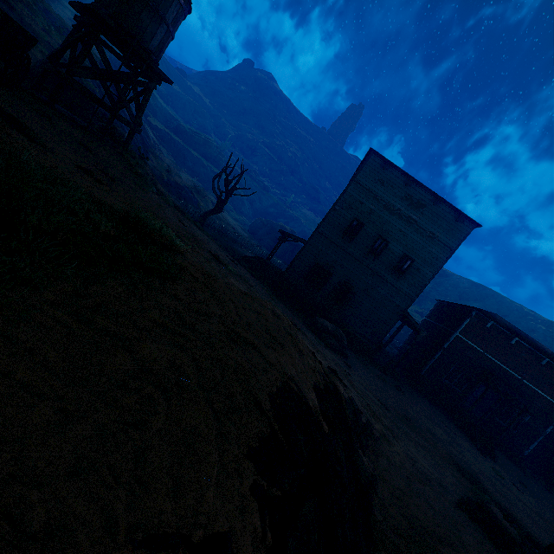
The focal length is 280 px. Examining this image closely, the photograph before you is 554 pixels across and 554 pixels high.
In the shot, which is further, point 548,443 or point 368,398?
point 548,443

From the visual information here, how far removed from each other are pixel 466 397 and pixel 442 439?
801 cm

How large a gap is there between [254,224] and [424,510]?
4801 centimetres

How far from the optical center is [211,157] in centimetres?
6116

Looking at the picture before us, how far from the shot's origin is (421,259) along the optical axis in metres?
18.0

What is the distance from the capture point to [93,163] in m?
7.88

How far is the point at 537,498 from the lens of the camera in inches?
578

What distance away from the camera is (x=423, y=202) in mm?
17688

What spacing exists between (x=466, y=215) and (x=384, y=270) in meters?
5.87

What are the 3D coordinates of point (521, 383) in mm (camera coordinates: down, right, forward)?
(7182, 16429, 18609)

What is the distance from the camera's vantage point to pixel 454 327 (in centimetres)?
2014

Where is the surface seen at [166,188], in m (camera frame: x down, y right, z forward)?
(-9.09, -11.31, 28.38)

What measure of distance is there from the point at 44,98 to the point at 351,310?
18639mm

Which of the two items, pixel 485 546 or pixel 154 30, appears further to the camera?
pixel 154 30

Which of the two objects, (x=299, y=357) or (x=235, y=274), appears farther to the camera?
(x=235, y=274)

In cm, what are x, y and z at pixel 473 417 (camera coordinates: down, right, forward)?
(973, 1362, 1916)

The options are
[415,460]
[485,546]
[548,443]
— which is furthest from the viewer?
[548,443]

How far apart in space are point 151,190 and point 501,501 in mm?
18953

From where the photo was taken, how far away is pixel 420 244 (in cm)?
1795

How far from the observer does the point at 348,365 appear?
1425 centimetres

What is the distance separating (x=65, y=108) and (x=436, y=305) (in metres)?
30.2

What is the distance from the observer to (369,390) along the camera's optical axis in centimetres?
1278

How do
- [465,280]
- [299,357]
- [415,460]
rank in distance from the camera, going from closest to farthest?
[299,357] → [415,460] → [465,280]
